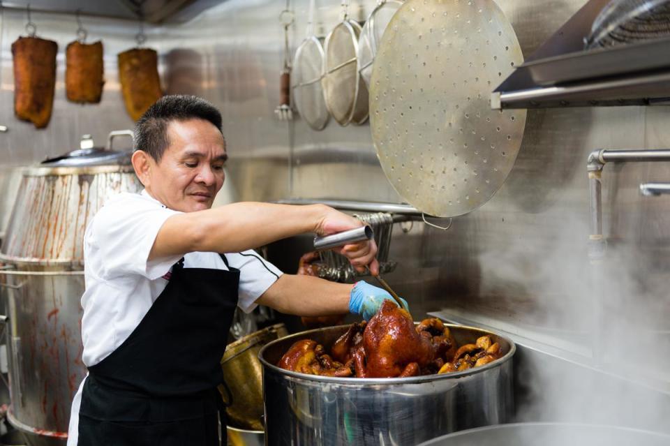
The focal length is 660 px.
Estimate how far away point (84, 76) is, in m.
4.145
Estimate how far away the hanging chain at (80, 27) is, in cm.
425.4
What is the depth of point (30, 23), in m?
4.082
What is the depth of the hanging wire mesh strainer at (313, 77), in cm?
266.1
